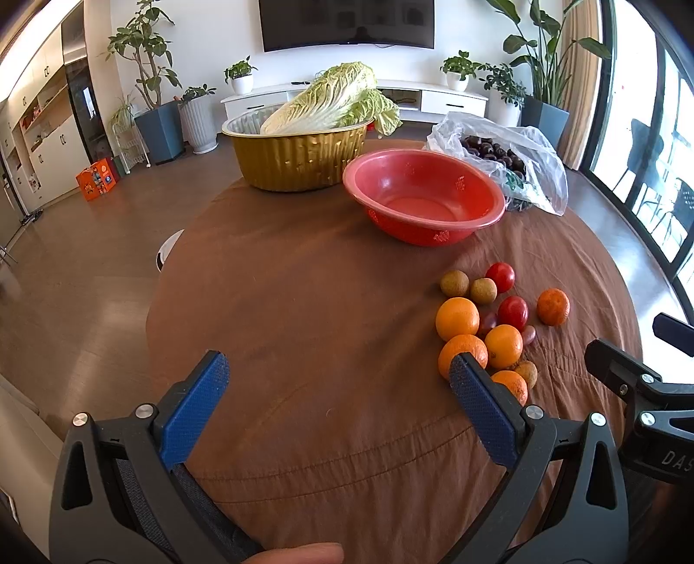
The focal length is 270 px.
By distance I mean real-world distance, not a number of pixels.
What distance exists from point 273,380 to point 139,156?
296.5cm

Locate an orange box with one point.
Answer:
(98, 179)

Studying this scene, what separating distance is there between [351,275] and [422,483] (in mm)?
195

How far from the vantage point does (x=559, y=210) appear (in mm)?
334

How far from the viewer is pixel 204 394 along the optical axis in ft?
0.28

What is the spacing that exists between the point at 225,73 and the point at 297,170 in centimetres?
198.0

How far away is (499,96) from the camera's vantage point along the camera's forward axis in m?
1.41

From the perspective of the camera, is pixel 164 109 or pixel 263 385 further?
pixel 164 109

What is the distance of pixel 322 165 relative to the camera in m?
0.35

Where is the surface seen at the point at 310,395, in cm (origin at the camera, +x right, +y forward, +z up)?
(-2.1, 18.4, -8.7)

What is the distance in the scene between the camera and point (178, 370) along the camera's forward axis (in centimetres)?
19.6

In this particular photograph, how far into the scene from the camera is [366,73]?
31.9cm

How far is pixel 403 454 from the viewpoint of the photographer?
0.492 ft

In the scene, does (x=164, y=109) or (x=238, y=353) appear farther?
(x=164, y=109)

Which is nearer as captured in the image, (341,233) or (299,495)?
(299,495)

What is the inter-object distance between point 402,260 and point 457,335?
109 mm

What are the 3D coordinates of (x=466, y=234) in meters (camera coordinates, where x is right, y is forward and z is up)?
(0.137, 0.261, 0.046)

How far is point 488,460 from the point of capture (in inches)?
5.38
